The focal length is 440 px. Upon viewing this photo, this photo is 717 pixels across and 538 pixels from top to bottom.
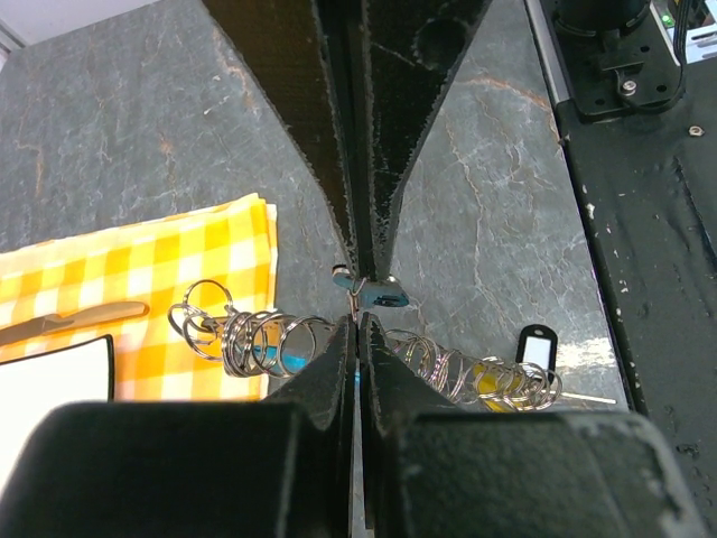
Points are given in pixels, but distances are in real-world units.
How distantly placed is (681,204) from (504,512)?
0.322m

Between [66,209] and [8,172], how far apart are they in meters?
0.137

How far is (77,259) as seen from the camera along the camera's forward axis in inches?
16.40

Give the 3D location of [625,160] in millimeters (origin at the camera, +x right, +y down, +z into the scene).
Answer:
(181, -76, 302)

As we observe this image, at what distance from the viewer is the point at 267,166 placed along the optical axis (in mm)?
400

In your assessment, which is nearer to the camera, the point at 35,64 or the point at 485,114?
the point at 485,114

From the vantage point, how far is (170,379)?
333 millimetres

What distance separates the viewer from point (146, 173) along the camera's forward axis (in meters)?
0.446

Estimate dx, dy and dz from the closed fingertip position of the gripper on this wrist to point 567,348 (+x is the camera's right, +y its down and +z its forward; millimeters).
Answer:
(126, 29, 118)

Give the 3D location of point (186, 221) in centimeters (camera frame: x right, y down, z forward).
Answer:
(-16.0, -4.4, 39.2)

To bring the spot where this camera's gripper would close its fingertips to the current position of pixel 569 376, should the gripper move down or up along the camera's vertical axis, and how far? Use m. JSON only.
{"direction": "down", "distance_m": 0.045}

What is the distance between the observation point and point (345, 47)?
0.232 feet

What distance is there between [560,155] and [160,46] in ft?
1.599

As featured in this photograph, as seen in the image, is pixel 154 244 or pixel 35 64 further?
pixel 35 64

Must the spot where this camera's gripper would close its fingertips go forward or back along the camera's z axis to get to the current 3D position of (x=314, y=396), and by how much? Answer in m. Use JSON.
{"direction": "back", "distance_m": 0.067}

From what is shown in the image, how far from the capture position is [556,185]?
31.2 cm

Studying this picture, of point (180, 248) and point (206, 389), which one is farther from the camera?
point (180, 248)

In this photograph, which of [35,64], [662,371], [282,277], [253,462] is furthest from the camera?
[35,64]

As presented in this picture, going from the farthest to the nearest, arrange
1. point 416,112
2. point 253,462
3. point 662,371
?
point 662,371 > point 416,112 > point 253,462

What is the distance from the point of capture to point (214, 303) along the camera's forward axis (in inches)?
13.75

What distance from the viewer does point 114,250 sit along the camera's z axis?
0.406m

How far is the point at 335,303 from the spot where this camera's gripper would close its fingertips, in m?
0.176

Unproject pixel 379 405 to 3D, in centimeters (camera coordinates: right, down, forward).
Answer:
(0.3, 2.4, 7.7)

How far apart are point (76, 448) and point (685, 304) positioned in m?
0.308

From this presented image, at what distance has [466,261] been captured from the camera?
308 millimetres

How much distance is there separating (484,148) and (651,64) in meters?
0.130

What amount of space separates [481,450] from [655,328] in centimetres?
27.9
